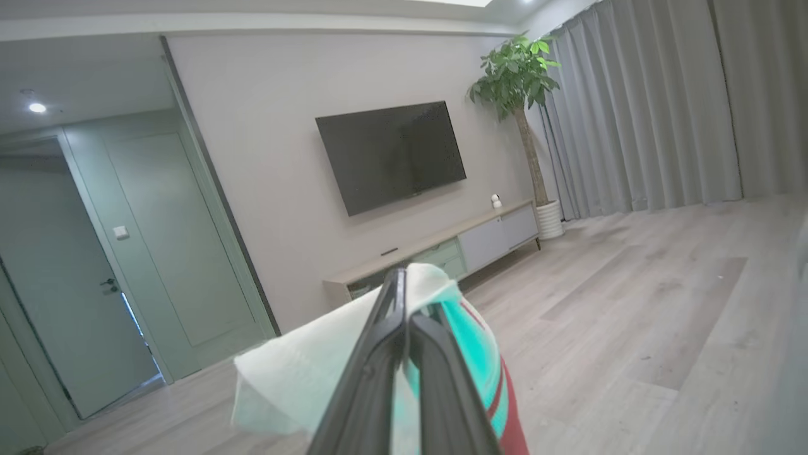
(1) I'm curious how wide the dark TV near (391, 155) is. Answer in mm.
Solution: approximately 732mm
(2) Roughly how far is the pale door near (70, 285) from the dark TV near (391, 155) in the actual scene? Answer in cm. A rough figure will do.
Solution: approximately 276cm
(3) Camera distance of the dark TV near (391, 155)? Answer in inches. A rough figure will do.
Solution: approximately 99in
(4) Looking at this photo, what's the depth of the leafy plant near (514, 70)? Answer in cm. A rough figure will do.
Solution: approximately 286cm
